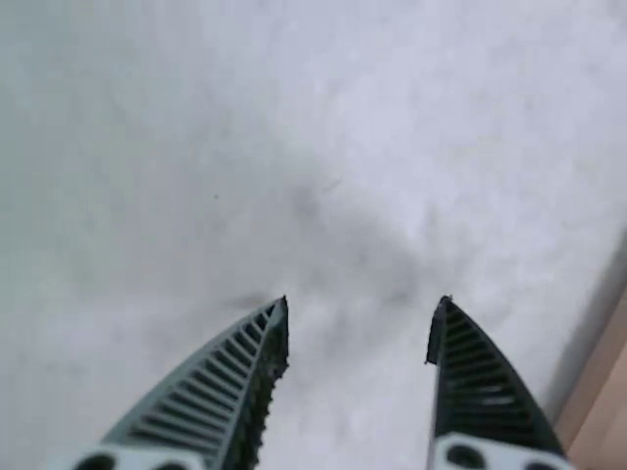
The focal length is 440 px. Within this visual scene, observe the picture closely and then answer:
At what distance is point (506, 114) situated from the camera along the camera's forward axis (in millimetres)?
110

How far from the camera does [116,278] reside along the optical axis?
0.119 m

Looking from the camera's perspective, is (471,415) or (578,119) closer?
(471,415)

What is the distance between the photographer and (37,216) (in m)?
0.114

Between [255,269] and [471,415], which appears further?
[255,269]

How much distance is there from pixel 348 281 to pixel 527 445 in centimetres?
5.6

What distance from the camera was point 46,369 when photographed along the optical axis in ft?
0.413

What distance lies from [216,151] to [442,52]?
0.059m

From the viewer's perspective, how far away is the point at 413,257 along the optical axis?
0.119m

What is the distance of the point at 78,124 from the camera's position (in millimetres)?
109

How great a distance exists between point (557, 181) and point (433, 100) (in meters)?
0.039

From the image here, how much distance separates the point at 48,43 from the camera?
105 mm

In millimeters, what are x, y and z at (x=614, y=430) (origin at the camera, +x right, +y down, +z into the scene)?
(95, 61, 135)

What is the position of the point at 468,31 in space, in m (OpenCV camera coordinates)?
(0.039, -0.046, 0.105)

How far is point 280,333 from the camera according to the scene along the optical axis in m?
0.114

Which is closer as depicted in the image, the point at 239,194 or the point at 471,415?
the point at 471,415

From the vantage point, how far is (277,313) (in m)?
0.114

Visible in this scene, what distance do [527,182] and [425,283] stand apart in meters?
0.037

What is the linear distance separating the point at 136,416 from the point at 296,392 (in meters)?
0.055

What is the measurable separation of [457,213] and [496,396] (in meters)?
0.046

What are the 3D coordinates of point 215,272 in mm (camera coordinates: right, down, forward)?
(-24, 12, 119)
